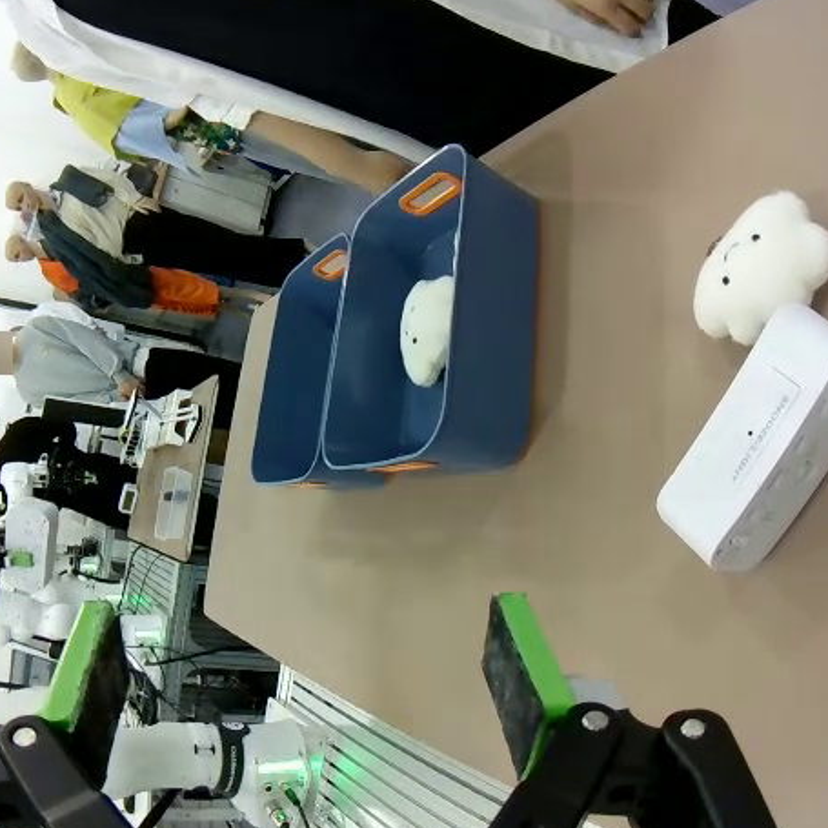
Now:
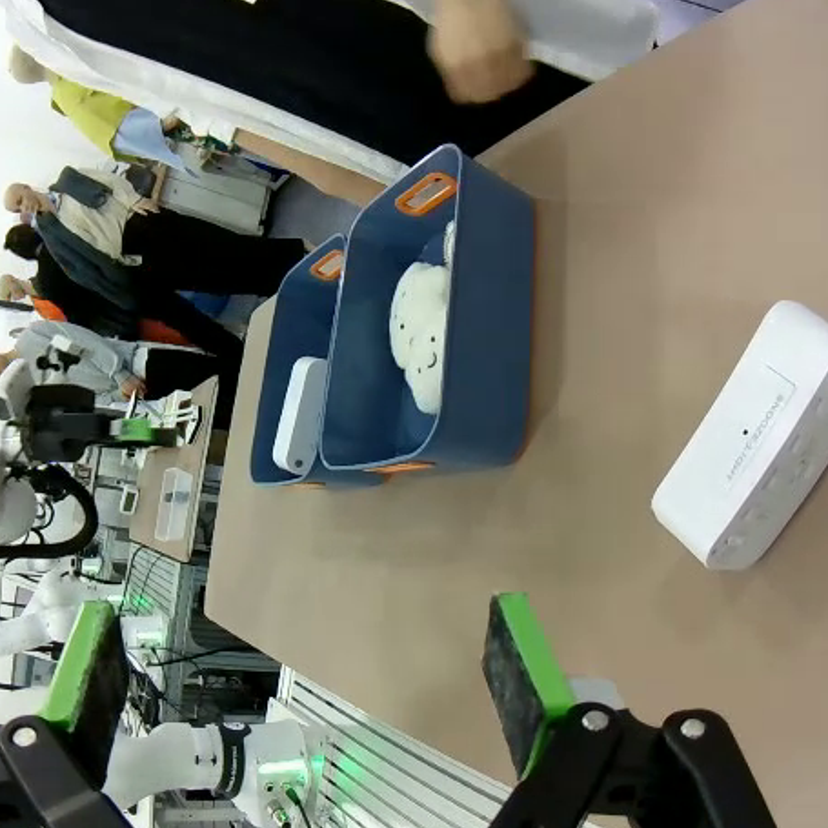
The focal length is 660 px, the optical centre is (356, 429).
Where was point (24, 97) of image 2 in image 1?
[26, 95]
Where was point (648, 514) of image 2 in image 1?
[653, 514]
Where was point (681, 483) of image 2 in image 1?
[686, 483]
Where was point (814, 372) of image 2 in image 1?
[819, 373]
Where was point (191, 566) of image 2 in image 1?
[191, 565]
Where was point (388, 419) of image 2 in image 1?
[391, 418]
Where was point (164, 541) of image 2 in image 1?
[163, 540]
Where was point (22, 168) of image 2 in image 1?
[23, 166]
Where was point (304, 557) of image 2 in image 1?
[305, 557]
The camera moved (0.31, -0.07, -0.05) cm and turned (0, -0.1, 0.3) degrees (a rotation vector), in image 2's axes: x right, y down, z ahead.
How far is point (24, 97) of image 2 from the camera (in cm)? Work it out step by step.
Same point in image 1: (26, 95)
Lens distortion: too large to triangulate
Depth by eye ≈ 321.8 cm
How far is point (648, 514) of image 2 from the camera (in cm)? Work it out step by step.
Same point in image 1: (653, 514)
Lens distortion: too large to triangulate
Depth by eye ≈ 41.7 cm
